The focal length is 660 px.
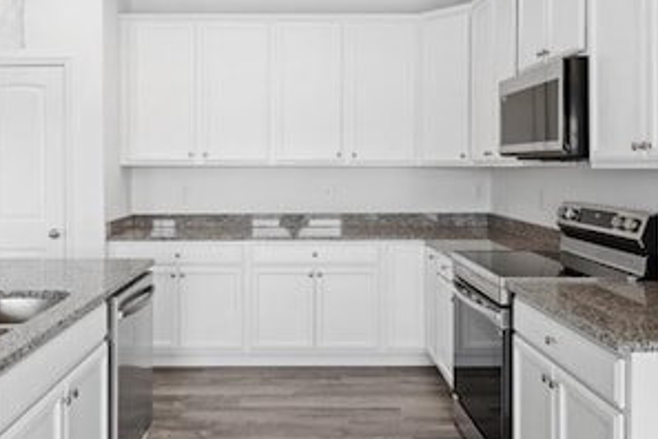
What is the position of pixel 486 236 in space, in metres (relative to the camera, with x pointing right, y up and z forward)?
(1.15, -0.11, 4.97)

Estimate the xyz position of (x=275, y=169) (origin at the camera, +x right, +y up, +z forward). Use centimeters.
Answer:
(-43, 40, 509)

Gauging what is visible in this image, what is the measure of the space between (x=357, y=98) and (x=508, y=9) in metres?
1.39

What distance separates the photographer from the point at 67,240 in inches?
169

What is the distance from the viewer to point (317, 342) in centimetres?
459

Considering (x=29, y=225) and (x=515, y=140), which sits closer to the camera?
(x=515, y=140)

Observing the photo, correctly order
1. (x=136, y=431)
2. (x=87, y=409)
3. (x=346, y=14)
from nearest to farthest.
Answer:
(x=87, y=409) → (x=136, y=431) → (x=346, y=14)

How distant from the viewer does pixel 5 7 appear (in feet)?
8.71

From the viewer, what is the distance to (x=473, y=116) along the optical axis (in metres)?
4.45

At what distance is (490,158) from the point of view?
13.6 ft

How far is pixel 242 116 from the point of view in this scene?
471 centimetres

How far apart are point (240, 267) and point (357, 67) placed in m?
1.66

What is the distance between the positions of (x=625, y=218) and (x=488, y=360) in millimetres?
877

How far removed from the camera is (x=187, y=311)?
451 centimetres

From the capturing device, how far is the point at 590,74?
2.69 m

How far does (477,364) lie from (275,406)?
52.3 inches

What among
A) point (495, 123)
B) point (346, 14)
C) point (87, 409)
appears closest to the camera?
point (87, 409)

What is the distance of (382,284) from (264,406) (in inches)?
47.6

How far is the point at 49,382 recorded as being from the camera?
2026 mm

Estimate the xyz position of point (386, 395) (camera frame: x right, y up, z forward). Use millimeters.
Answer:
(337, -1059, 4094)

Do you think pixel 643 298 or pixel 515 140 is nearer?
pixel 643 298

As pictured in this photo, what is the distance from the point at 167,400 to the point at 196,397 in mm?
170
